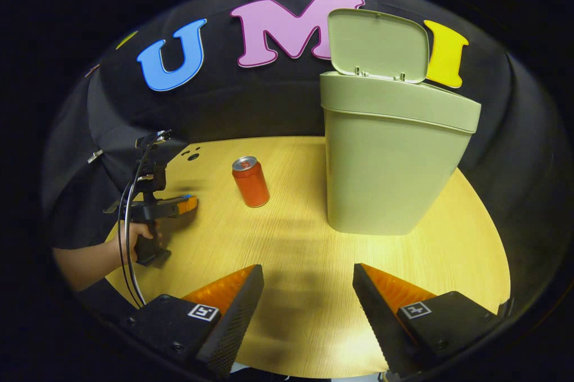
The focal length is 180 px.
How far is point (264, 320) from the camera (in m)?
0.20
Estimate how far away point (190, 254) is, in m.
0.29
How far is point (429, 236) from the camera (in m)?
0.28
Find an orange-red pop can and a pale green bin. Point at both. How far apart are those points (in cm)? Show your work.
Orange-red pop can: at (247, 171), depth ≈ 32.5 cm
Pale green bin: at (401, 124), depth ≈ 15.0 cm
Offset across the image ≈ 20.9 cm
Depth offset = 32.5 - 15.0 = 17.5 cm
Total distance = √(offset across the image² + depth offset²) = √(20.9² + 17.5²) = 27.3 cm
